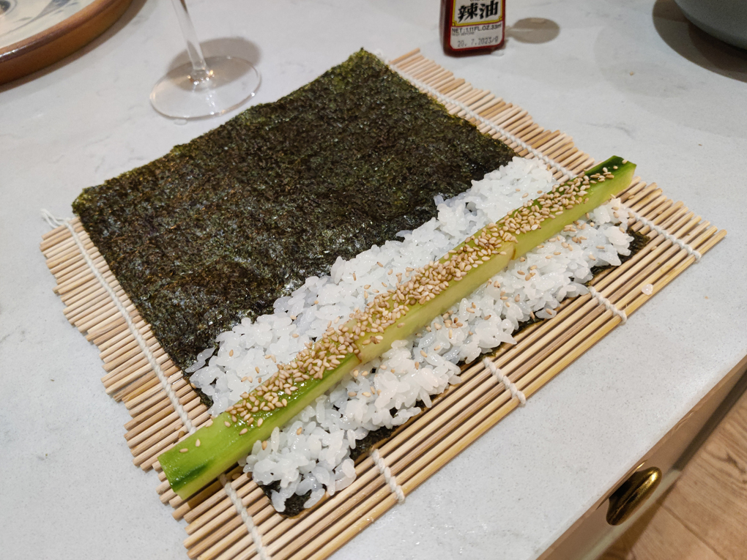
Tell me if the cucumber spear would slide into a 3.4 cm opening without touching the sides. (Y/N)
Y
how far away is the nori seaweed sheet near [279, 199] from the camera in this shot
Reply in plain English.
From the lens, the nori seaweed sheet near [279, 199] is about 30.0 cm away.
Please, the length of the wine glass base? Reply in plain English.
Along its longest axis, the wine glass base measures 6.7 cm.
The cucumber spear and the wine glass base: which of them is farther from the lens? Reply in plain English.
Between the cucumber spear and the wine glass base, the more distant from the lens is the wine glass base.
